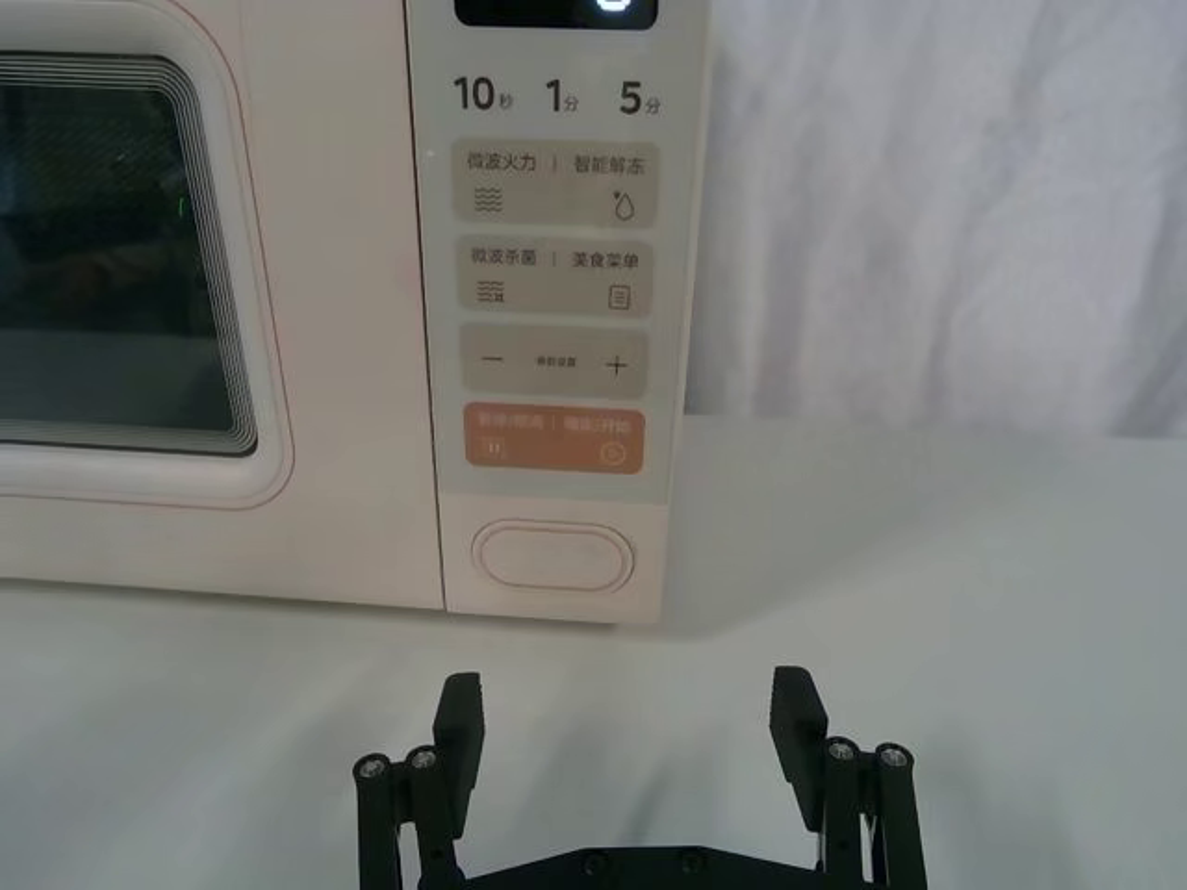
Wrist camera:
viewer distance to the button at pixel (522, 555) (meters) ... 0.26
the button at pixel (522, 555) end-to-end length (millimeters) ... 57
